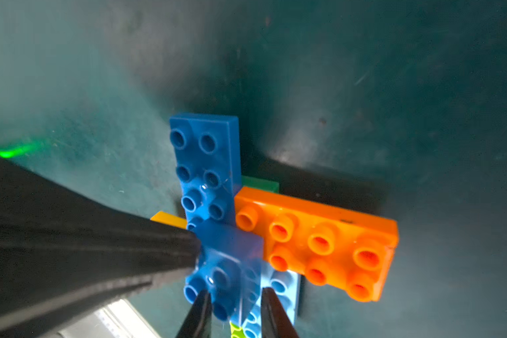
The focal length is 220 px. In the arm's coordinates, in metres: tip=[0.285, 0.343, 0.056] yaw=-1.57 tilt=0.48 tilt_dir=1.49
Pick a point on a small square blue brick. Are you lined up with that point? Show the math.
Small square blue brick: pixel (228, 259)
Spot straight below the gripper: (228, 303)
Offset right in the picture ≈ -0.002 m
Offset up in the picture ≈ 0.020 m
Picture right, in the arm's axes = (cos(yaw), sin(yaw)) = (cos(-1.57), sin(-1.57)) = (0.001, -1.000)
Picture up, in the arm's axes = (-sin(yaw), cos(yaw)) = (1.000, 0.001)
Move = offset right · picture right + offset up · picture up = -0.002 · (0.001, -1.000) + 0.020 · (1.000, 0.001) = (0.020, 0.002) m
Target = tip + move = (0.285, 0.343) + (0.020, 0.002) = (0.305, 0.345) m
Distance to move = √(0.020² + 0.002²) = 0.02010 m
Lined up (within 0.02 m)? 0.02010 ≥ 0.02, so no
